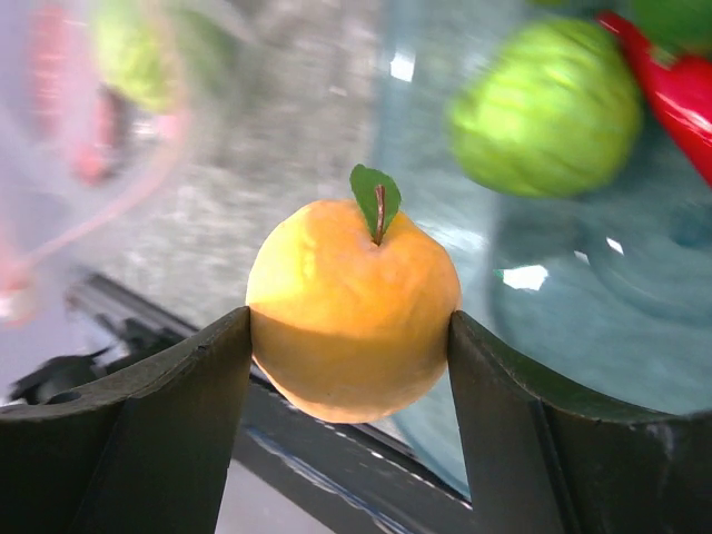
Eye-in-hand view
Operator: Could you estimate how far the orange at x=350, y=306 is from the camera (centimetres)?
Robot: 12.5 centimetres
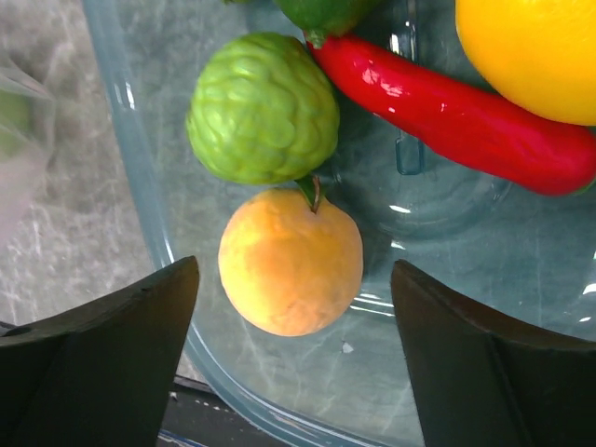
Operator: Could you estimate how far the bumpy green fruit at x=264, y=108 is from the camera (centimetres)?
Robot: 15.2 centimetres
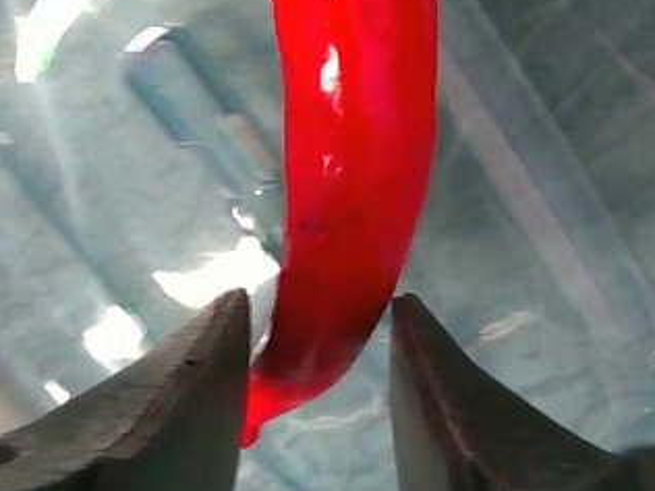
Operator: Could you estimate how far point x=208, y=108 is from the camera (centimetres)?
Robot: 16.0 centimetres
